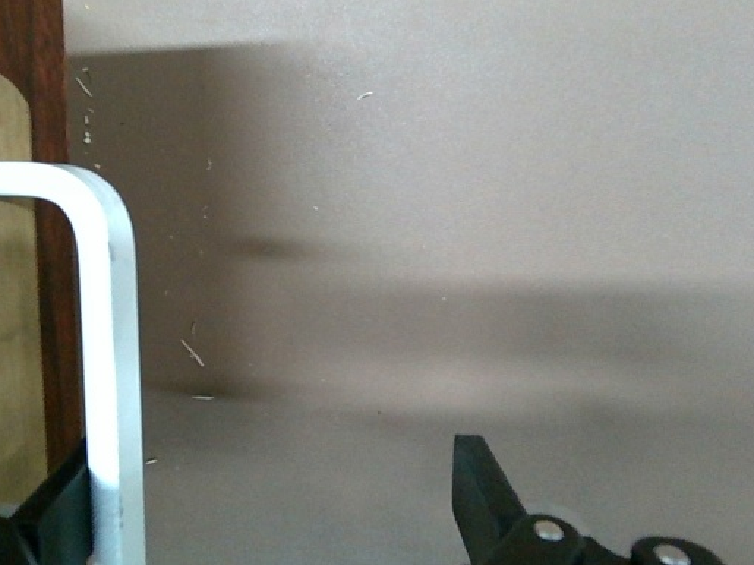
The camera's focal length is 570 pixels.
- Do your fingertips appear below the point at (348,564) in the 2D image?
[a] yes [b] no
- [b] no
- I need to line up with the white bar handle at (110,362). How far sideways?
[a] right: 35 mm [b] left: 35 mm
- [b] left: 35 mm
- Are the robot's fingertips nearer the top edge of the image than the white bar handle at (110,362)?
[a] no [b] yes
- [a] no
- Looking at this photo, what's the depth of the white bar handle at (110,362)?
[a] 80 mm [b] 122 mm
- [b] 122 mm
